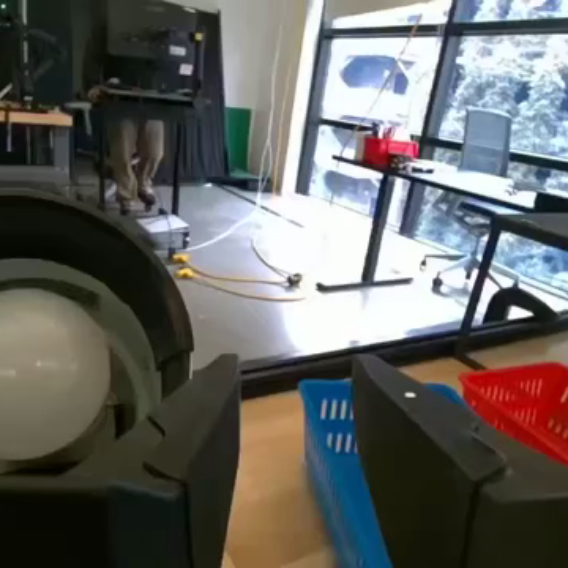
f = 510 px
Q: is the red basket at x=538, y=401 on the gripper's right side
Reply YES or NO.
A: YES.
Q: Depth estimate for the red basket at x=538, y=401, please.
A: Around 41.8 centimeters.
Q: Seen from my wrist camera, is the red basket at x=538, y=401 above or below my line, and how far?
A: Offset is 17.4 centimeters down.
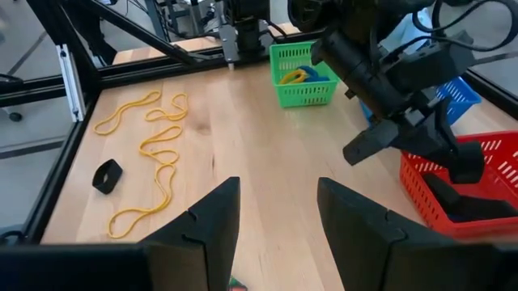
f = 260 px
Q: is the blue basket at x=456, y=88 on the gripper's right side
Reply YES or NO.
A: YES.
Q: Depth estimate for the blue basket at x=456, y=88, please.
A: Around 40.9 centimeters.
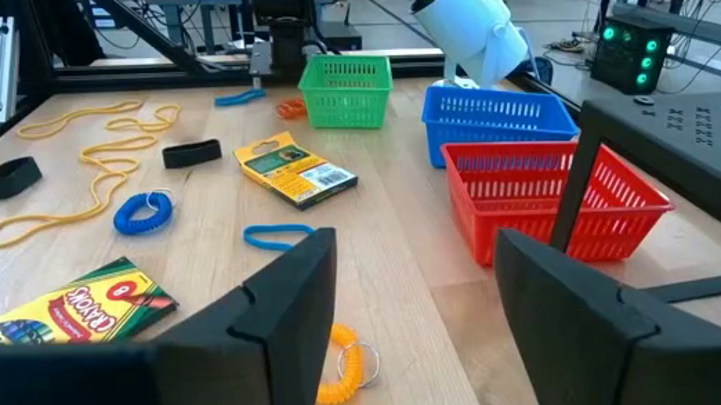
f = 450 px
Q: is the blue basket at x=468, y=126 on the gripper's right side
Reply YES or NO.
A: YES.
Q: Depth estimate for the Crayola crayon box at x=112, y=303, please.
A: Around 29.0 centimeters.
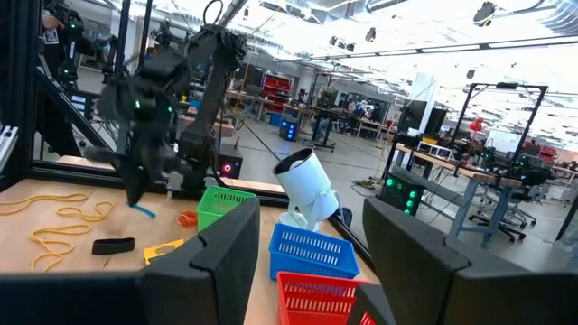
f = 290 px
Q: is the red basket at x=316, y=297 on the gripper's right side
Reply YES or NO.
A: YES.
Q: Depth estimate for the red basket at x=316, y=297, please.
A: Around 43.5 centimeters.
